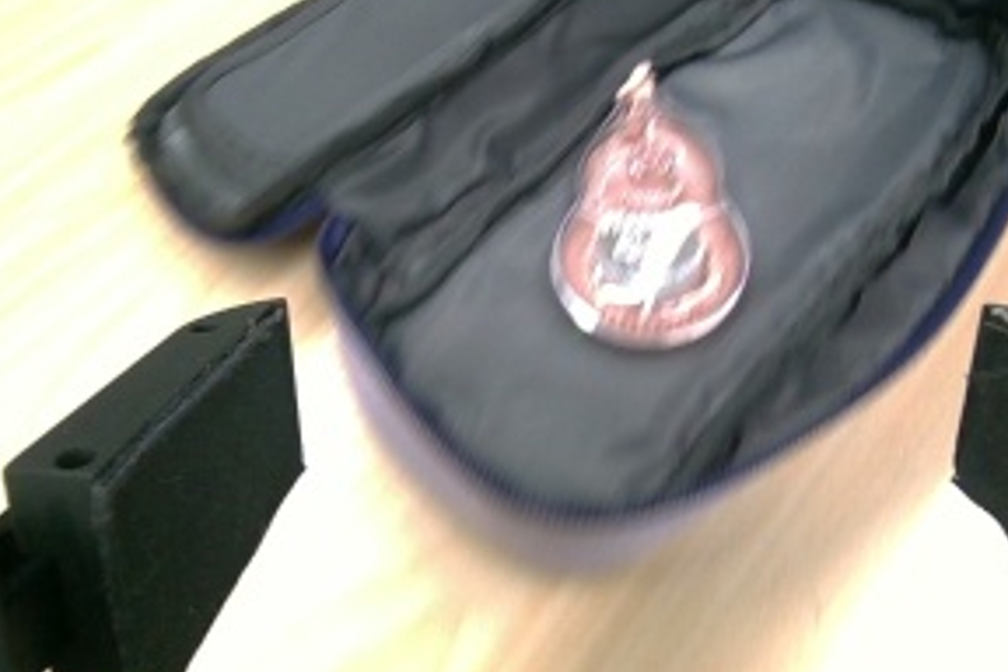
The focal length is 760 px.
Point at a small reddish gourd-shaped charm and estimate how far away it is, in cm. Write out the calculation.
Position in the image: (649, 229)
Opposite edges: (583, 185), (746, 249)
Apparent size = sqrt((746 - 583)^2 + (249 - 185)^2) = 175 px
Real size: about 5.2 cm
Depth = focal length * real size / apparent size = 760 * 5.2 / 175 = 22.6 cm
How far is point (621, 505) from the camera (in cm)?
19.1
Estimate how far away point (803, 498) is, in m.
0.190
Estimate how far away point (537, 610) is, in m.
0.182
